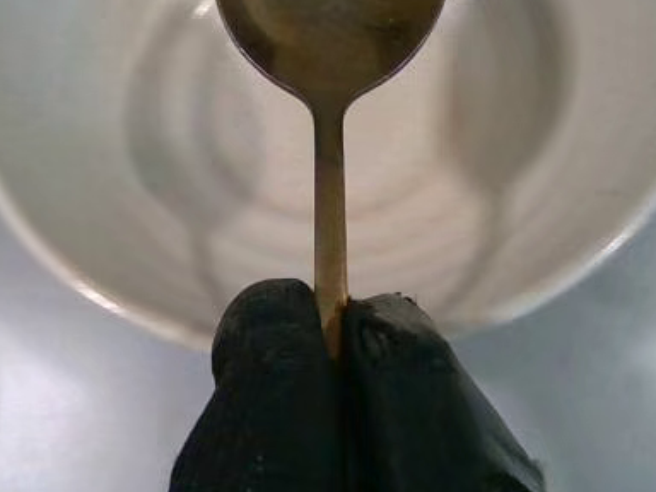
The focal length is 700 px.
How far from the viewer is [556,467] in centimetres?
17.7

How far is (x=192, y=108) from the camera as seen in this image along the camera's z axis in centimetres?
19.0

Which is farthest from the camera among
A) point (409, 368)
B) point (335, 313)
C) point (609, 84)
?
point (609, 84)

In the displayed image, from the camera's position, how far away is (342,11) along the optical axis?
0.120 m

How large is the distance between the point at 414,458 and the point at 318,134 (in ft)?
0.213

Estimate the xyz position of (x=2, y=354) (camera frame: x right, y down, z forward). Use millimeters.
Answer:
(-93, 31, 191)

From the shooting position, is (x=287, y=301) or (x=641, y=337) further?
(x=641, y=337)

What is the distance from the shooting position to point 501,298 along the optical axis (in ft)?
0.467

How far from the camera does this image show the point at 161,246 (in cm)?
17.3

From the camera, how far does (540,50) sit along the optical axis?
17.8 cm

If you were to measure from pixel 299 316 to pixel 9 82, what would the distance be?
11.6 cm

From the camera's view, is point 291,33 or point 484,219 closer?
point 291,33

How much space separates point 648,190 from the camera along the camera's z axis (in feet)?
0.443

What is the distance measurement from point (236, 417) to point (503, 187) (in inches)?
4.84

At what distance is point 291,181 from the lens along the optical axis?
7.49 inches

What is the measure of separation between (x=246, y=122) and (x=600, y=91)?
0.291 feet

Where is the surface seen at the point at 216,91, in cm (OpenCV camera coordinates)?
(-3.1, -4.3, 19.2)

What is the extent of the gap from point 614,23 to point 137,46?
4.71 inches

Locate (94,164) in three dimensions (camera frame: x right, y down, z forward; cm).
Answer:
(-6.0, -2.1, 17.5)

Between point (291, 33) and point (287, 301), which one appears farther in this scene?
point (291, 33)

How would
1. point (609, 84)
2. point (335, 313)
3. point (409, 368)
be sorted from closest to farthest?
point (409, 368) < point (335, 313) < point (609, 84)

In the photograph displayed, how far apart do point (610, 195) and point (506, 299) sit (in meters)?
0.031

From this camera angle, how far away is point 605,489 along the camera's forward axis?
0.573ft
